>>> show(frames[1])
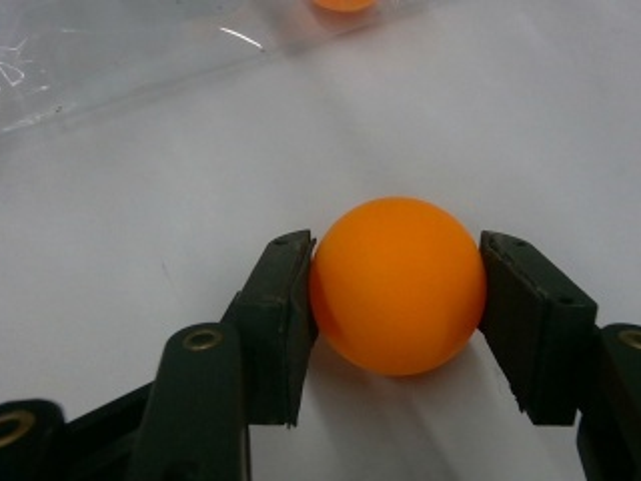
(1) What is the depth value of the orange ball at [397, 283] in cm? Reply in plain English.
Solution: Somewhere near 7.1 centimeters.
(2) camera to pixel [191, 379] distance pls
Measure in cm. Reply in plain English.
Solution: Roughly 5.9 centimeters from the viewpoint.
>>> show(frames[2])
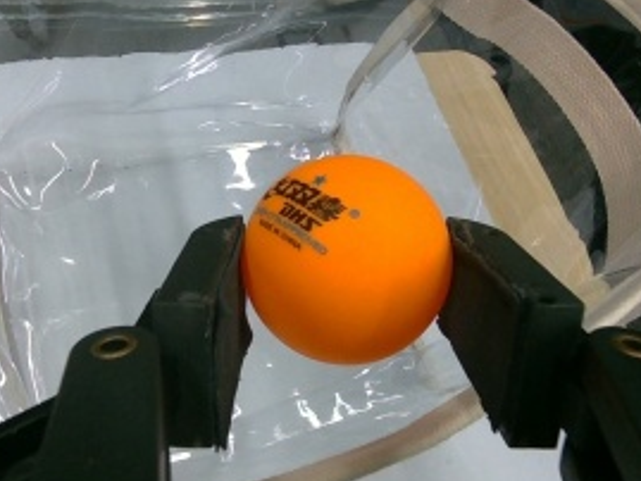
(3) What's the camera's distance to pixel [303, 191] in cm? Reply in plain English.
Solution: It's about 7.5 centimeters away.
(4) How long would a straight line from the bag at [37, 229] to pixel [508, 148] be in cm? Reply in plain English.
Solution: 36.5 centimeters
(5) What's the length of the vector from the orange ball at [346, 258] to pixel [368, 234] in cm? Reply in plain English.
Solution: I'd say 0.4 centimeters.
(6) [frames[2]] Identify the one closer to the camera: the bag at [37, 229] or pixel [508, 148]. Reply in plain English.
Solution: The bag at [37, 229] is nearer.
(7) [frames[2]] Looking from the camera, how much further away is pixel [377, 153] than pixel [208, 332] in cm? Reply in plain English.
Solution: The gap is 32.8 centimeters.
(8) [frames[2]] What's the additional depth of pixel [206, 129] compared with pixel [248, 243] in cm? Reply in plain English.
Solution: 27.7 centimeters farther.
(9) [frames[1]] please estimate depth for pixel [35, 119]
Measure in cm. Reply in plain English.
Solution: Estimated at 14.0 centimeters.
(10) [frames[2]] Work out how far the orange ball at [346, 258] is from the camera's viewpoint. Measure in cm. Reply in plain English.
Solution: 7.0 centimeters or so.
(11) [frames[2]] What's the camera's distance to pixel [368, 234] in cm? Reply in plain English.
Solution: Looks like 7.1 centimeters.
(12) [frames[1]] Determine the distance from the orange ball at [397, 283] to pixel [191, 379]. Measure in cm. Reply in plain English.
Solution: Estimated: 3.4 centimeters.
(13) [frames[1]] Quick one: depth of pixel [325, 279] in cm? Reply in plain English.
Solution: Depth: 7.9 centimeters.
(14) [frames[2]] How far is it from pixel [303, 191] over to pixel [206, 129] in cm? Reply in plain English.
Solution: Straight line: 30.0 centimeters.
